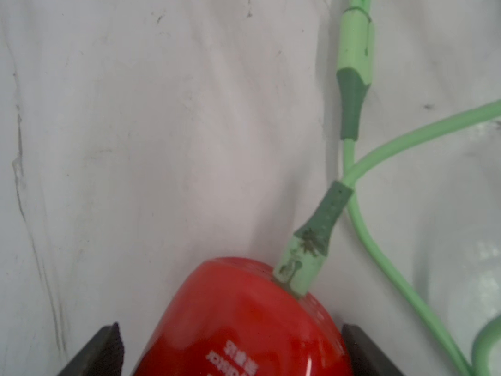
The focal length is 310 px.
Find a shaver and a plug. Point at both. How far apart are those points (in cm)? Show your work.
Shaver: at (238, 369), depth ≈ 7.3 cm
Plug: at (308, 250), depth ≈ 8.3 cm
Difference across the image ≈ 3.0 cm
Depth difference = 8.3 - 7.3 = 1.0 cm
Distance = √(difference across the image² + depth difference²) = √(3.0² + 1.0²) = 3.2 cm
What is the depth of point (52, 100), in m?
0.16
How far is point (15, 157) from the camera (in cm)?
16.4
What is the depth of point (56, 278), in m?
0.14
